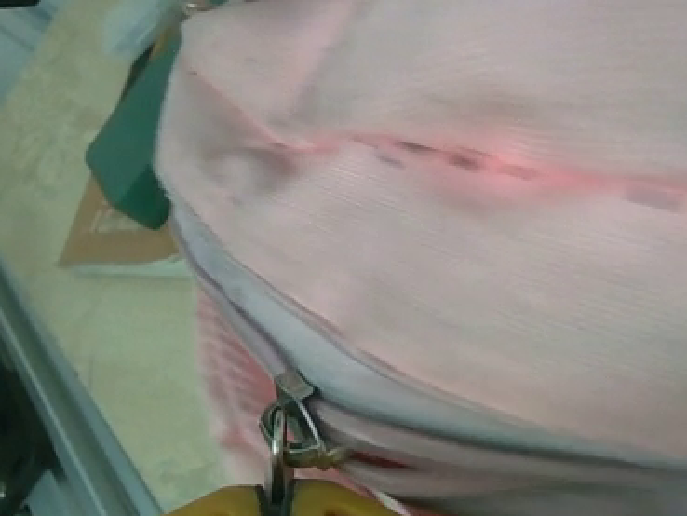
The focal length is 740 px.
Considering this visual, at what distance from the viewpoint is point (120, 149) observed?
1.173 feet

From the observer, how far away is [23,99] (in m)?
0.574

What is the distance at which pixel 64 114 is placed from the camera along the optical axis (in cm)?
51.6

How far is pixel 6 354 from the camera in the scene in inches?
16.98

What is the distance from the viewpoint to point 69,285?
42.1cm

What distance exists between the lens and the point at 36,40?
66.4 centimetres

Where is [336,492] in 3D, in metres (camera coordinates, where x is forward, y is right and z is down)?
(0.088, -0.001, 0.028)

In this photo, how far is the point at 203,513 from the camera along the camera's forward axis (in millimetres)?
81

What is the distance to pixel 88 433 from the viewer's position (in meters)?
0.360

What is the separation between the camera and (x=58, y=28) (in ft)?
1.926
